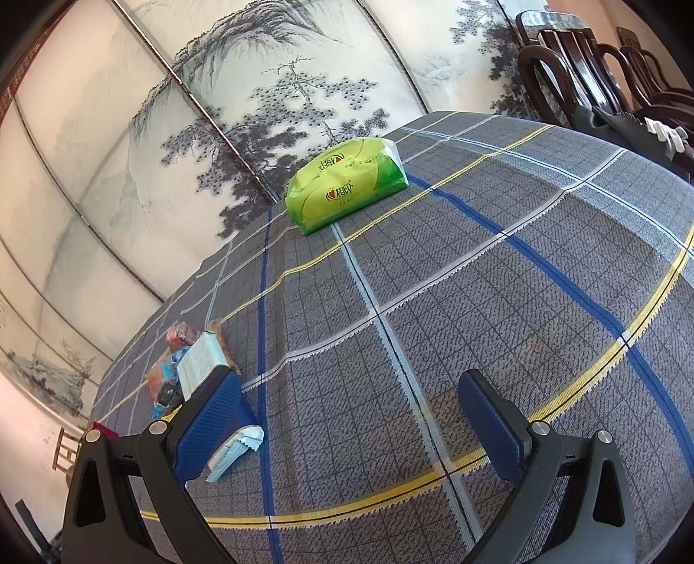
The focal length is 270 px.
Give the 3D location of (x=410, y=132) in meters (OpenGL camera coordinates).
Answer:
(0.112, 0.294, -0.411)

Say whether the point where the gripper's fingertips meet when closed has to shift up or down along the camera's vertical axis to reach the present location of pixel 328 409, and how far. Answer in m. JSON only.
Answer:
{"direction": "down", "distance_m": 0.030}

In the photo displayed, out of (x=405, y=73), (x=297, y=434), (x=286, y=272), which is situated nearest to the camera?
(x=297, y=434)

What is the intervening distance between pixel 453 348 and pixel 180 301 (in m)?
0.520

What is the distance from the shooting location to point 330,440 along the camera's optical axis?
0.130m

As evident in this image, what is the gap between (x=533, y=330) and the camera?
10.9 cm

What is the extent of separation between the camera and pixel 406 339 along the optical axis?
0.492ft

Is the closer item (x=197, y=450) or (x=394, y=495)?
(x=197, y=450)

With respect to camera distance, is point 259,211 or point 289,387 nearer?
point 289,387

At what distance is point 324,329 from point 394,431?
94 millimetres

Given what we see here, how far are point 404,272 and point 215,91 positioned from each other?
24.40 inches

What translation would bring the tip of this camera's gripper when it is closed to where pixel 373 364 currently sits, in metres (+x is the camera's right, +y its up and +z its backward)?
(0.013, -0.004, -0.021)

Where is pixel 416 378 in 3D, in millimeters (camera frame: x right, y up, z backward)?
(35, -44, -130)

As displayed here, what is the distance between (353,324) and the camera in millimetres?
180

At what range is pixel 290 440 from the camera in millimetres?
141

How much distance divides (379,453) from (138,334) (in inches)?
29.38

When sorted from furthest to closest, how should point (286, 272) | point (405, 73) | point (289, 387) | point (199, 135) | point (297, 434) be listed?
1. point (405, 73)
2. point (199, 135)
3. point (286, 272)
4. point (289, 387)
5. point (297, 434)

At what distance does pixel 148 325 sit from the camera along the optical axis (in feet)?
1.753

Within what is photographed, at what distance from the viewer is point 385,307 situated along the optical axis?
0.574 feet

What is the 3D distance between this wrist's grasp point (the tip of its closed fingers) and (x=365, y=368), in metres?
0.025

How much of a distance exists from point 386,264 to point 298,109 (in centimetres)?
54.7

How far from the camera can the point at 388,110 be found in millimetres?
583

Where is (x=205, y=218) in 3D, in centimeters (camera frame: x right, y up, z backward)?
(-37.4, 20.0, -61.0)

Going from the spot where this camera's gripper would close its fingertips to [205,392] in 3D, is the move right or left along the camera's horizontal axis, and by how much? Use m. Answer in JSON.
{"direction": "left", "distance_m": 0.053}

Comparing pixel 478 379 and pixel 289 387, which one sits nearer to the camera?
pixel 478 379

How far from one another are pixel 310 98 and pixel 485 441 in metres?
0.697

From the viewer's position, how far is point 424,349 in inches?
5.49
